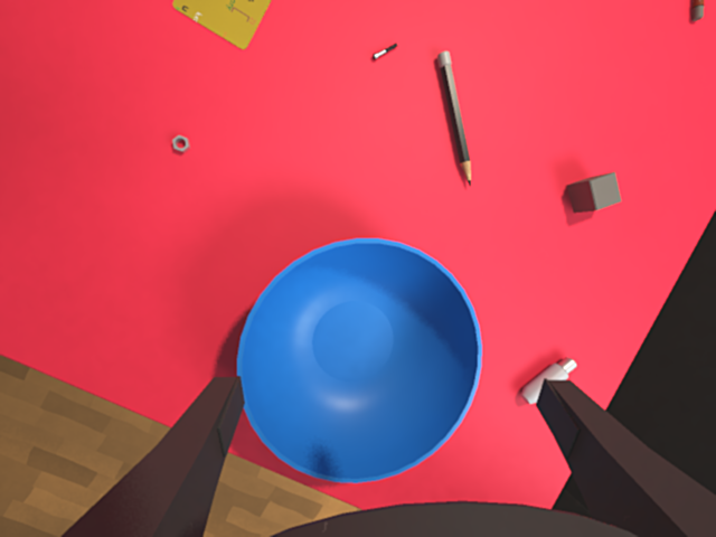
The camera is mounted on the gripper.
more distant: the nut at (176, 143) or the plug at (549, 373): the plug
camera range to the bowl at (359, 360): 288 mm
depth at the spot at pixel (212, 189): 261 mm
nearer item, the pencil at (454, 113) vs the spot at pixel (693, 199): the pencil at (454, 113)
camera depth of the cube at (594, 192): 292 mm
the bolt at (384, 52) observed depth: 273 mm
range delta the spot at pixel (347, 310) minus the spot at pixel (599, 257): -44 mm
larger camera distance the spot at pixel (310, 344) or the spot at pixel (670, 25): the spot at pixel (670, 25)
